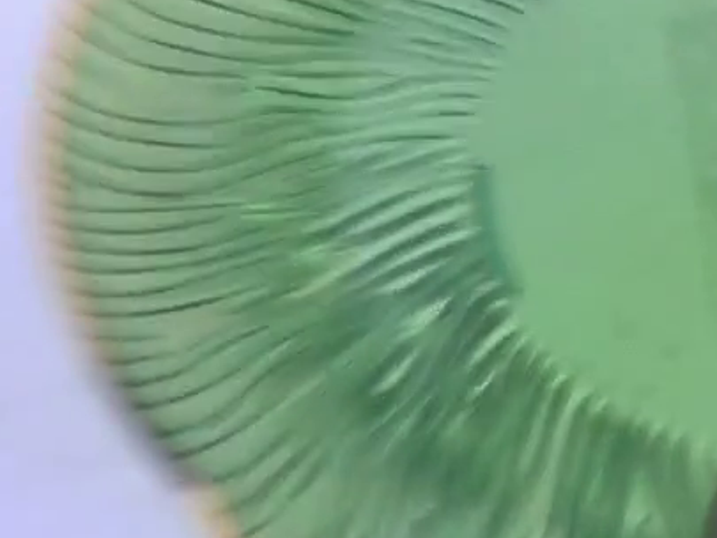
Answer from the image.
How far off is the spot at pixel x=7, y=169 from whoever took this picture? Give it in cm. Round it. Number only.
Answer:
32
How far off is the spot at pixel x=636, y=317 from whoever took this picture? Give it in cm. Round it. Number only.
Answer:
31
How far off is the spot at pixel x=438, y=232 from whoever took this picture? Give it in cm. Round it. Number only.
Answer:
31
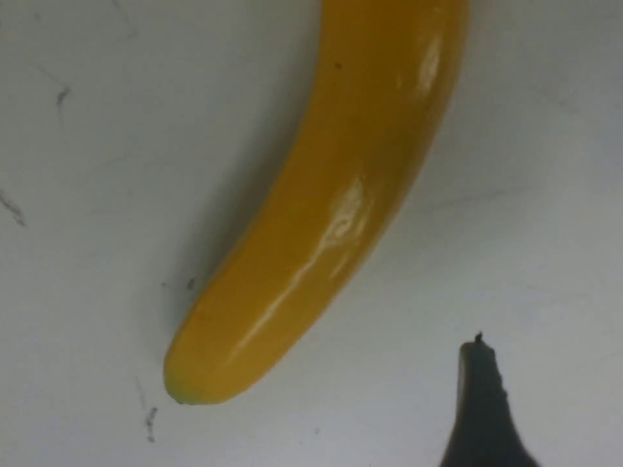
How far off is the spot at pixel x=538, y=317 from whoever took this picture? Give it in cm. Round it. Number only.
Answer:
17
How far off is the spot at pixel x=85, y=52 from whoever took this picture? Give it in cm. Round it. Number only.
Answer:
18
How far off is the spot at pixel x=400, y=240 from whoever took this picture? Give it in cm. Round it. Number only.
Answer:
18
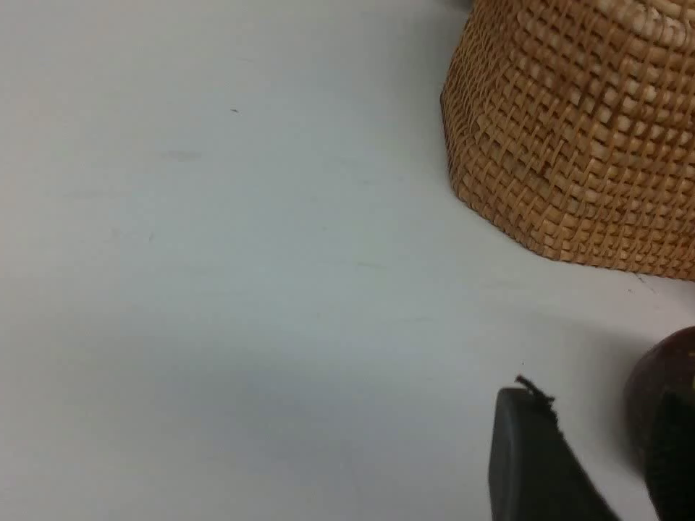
How far off is the spot at pixel x=226, y=66 from whoever took this picture? Give it in cm. Round it. Number only.
Answer:
37
How far off is the spot at pixel x=419, y=181 from whoever took this picture? Give it in cm. Round it. Number only.
Answer:
33
How far off is the spot at pixel x=350, y=176 from whoever took this picture? Give it in cm. Round it. Number only.
Answer:
32
